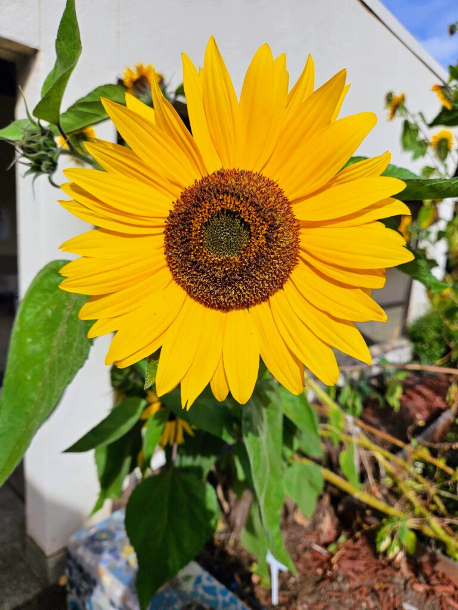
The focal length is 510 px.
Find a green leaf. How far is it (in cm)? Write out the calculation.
Location: (268, 461)
Endpoints: (258, 382), (291, 570)
Size in pixels = sqrt((291 - 258)^2 + (570 - 382)^2) = 191 px
Actual size: about 10.9 cm
Distance from the camera = focal length * actual size / size in pixels = 510 * 10.9 / 191 = 29.1 cm
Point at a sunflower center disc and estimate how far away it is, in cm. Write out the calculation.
Location: (231, 239)
Endpoints: (212, 307), (251, 172)
Size in pixels = sqrt((251 - 212)^2 + (307 - 172)^2) = 141 px
Actual size: about 7.1 cm
Distance from the camera = focal length * actual size / size in pixels = 510 * 7.1 / 141 = 25.7 cm
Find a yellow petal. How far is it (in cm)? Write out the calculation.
Location: (220, 105)
Endpoints: (212, 36), (230, 167)
Size in pixels = sqrt((230 - 212)^2 + (167 - 36)^2) = 132 px
Actual size: about 5.7 cm
Distance from the camera = focal length * actual size / size in pixels = 510 * 5.7 / 132 = 22.0 cm
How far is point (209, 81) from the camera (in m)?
0.21
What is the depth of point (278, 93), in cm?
20.9
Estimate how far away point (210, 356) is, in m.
0.25
